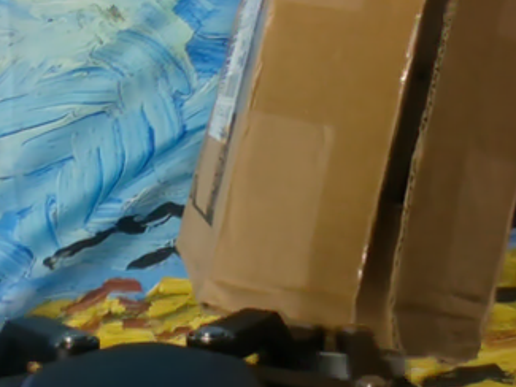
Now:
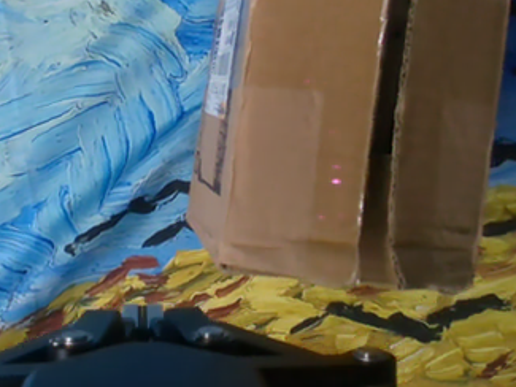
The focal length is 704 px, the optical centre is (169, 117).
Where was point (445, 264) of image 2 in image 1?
[450, 332]
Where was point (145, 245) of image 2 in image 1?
[129, 267]
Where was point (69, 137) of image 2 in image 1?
[62, 144]
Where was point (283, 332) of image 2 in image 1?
hidden
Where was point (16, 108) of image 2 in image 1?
[10, 108]
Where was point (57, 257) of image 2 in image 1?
[35, 269]
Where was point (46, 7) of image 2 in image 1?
[53, 5]
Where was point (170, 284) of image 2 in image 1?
[152, 312]
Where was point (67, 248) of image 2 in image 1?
[46, 261]
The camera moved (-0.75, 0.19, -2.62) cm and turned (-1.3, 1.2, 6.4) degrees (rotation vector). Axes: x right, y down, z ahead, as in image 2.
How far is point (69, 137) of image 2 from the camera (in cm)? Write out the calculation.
In image 1: (62, 144)
Lens distortion: small
With the camera's turn undone = (62, 144) rotated by (1.3, -1.2, -6.4) degrees = (50, 141)
Shift in x = 50 − 69 = -19 px
Pixels from centre = 50 − 169 = -119 px
Depth = (focal length × move right − pixels from centre × move ahead) / shift = (704 × (-0.75) − (-119) × (-2.62)) / (-19) = (-528 − 311.78) / (-19) = -839.78 / (-19) = 44.2 cm
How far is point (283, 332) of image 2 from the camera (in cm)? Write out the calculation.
In image 1: hidden, so can't triangulate
Estimated depth ≈ 45.4 cm
